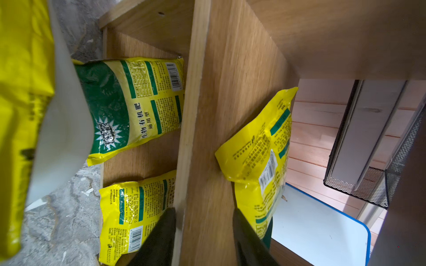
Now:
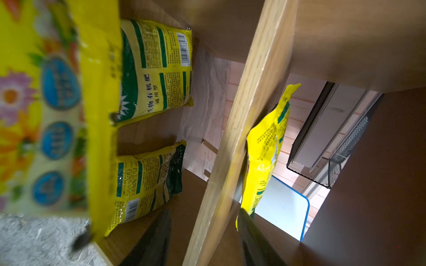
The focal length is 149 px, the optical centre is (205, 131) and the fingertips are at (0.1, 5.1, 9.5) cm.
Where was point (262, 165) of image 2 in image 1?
[247, 185]
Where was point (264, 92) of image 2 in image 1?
[233, 101]
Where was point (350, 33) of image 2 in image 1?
[327, 20]
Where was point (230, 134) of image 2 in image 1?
[184, 151]
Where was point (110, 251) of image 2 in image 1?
out of view
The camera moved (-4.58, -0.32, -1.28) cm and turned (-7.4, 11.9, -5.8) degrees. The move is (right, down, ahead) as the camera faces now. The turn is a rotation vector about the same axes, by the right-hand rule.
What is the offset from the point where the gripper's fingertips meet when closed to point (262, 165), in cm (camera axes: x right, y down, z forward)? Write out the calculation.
In image 1: (247, 185)
Lens distortion: small
Corrected for the turn = (247, 185) rotated by (7.4, -11.9, 5.8) degrees = (210, 165)
Parallax in x = 210 − 262 = -52 px
Pixels from centre = 210 − 205 = 5 px
Depth = (focal length × move right − pixels from centre × move ahead) / parallax = (149 × (-4.58) − 5 × (-1.28)) / (-52) = (-682.42 − (-6.4)) / (-52) = -676.02 / (-52) = 13.0 cm
Right of the camera ≈ 5.0 cm
Down from the camera ≈ 2.7 cm
Offset = (right, down, depth) − fingertips = (5.0, 2.7, 13.0) − (0.1, 5.1, 9.5) = (4.9, -2.4, 3.5) cm
Between the fingers? no
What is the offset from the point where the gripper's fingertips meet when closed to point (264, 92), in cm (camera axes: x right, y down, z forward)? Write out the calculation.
In image 1: (233, 101)
Lens distortion: small
Corrected for the turn = (233, 101) rotated by (7.4, -11.9, 5.8) degrees = (206, 83)
Parallax in x = 206 − 264 = -58 px
Pixels from centre = 206 − 205 = 1 px
Depth = (focal length × move right − pixels from centre × move ahead) / parallax = (149 × (-4.58) − 1 × (-1.28)) / (-58) = (-682.42 − (-1.28)) / (-58) = -681.14 / (-58) = 11.7 cm
Right of the camera ≈ 4.7 cm
Down from the camera ≈ -2.9 cm
Offset = (right, down, depth) − fingertips = (4.7, -2.9, 11.7) − (0.1, 5.1, 9.5) = (4.6, -8.0, 2.2) cm
Between the fingers? no
